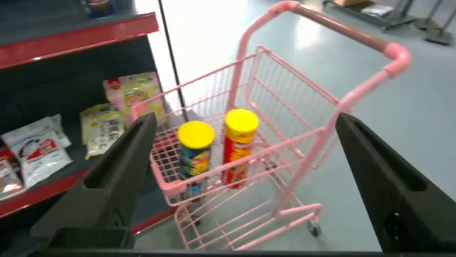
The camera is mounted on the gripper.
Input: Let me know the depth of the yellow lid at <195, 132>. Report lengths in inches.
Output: 17.3 inches
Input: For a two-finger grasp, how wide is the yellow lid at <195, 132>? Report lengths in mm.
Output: 68 millimetres
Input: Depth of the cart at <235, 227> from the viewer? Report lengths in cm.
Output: 103.2 centimetres
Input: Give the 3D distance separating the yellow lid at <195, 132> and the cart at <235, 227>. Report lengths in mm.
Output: 731 millimetres
